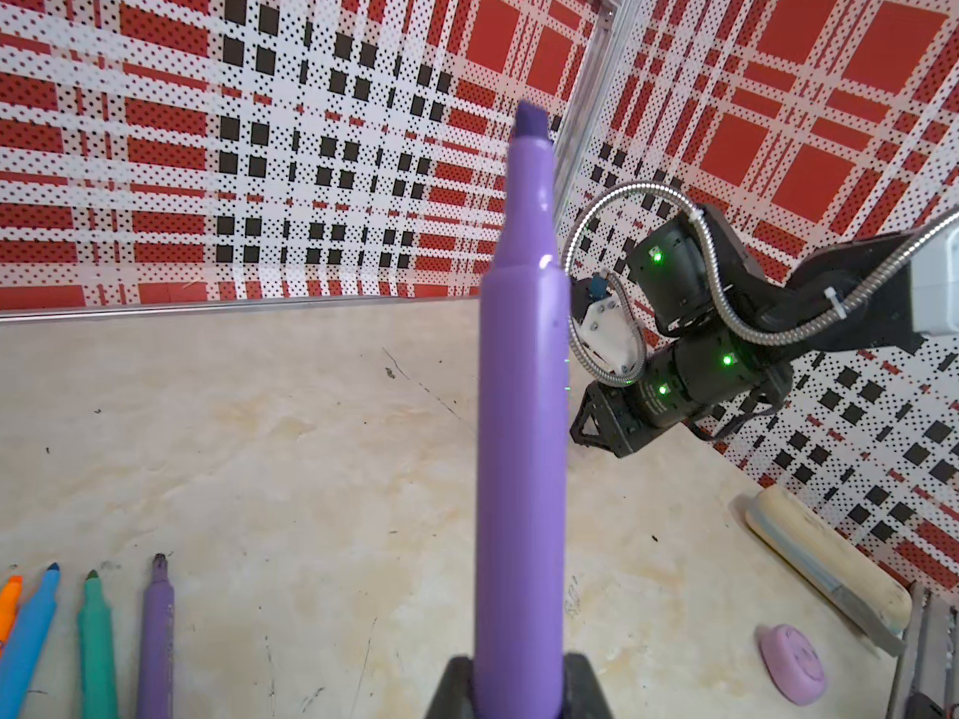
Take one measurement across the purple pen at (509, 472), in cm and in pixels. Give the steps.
Actual size ≈ 1.2 cm
Edge pixels: (478, 472), (564, 474)
Size in the image = √((564 − 478)² + (474 − 472)²) = 86 px
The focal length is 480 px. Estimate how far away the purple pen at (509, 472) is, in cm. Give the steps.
Depth = focal length × actual size ÷ size in the image = 480 × 1.2 ÷ 86 = 6.7 cm
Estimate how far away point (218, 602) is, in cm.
30.6
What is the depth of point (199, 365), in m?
0.46
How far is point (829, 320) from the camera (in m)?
0.28
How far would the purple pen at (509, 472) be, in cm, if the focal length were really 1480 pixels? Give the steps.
Depth = focal length × actual size ÷ size in the image = 1480 × 1.2 ÷ 86 = 20.7 cm
